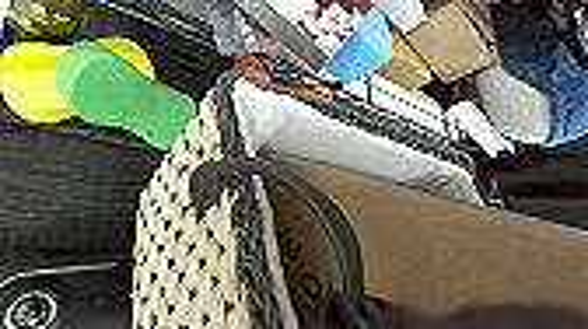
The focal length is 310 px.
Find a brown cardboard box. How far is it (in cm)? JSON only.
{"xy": [453, 40], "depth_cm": 48.0}
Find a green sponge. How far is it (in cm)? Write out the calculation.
Location: (113, 99)
Edge pixels: (105, 124), (138, 70)
Apparent span = √((138 − 105)² + (124 − 70)²) = 63 px
True span ≈ 9.9 cm
Depth = focal length × true span ÷ apparent span = 310 × 9.9 ÷ 63 = 48.7 cm
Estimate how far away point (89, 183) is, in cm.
69.9
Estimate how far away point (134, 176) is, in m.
0.763
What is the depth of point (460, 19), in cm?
45.1
